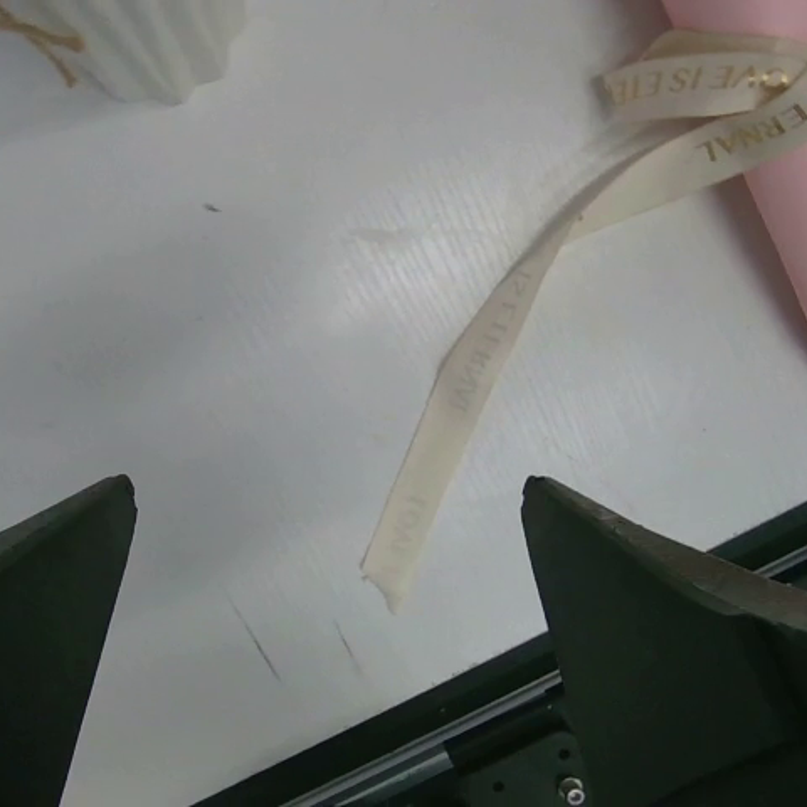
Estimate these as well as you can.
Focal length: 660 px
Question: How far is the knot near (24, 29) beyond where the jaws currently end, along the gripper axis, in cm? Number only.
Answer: 13.6

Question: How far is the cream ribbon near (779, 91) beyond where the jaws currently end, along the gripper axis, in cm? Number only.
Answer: 17.5

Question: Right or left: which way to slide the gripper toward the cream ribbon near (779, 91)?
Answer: right

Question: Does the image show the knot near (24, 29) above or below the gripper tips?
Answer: Above.

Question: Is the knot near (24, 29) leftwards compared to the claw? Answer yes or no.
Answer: Yes.

